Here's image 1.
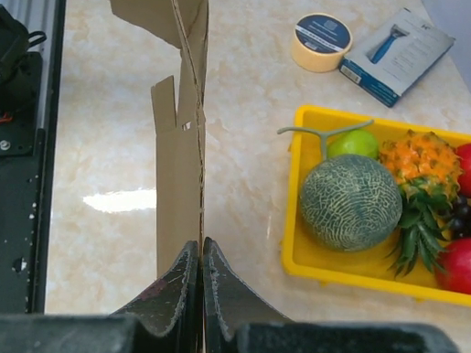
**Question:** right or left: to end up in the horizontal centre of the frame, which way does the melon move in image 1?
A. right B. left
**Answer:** B

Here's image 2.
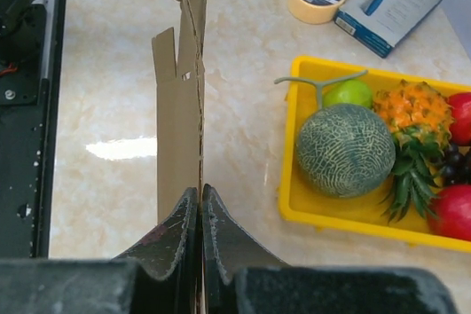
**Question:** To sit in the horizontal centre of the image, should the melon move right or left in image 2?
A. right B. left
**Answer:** B

